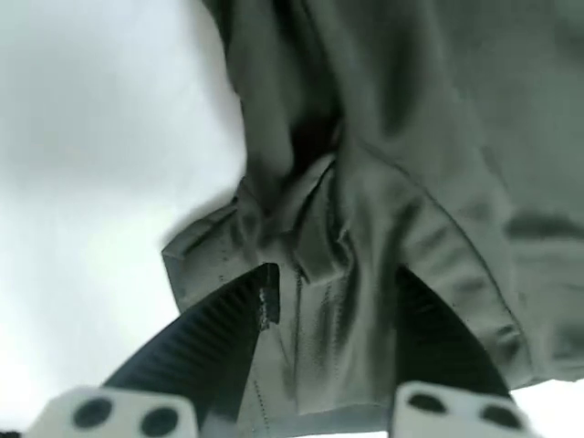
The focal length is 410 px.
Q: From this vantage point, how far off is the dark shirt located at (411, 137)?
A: It's 5.1 in away.
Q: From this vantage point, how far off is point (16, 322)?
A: It's 6.9 in away.
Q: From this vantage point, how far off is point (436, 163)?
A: It's 5.2 in away.
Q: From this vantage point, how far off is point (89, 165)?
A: It's 5.7 in away.
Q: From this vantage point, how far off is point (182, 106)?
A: It's 5.3 in away.
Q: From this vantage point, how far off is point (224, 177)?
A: It's 5.7 in away.
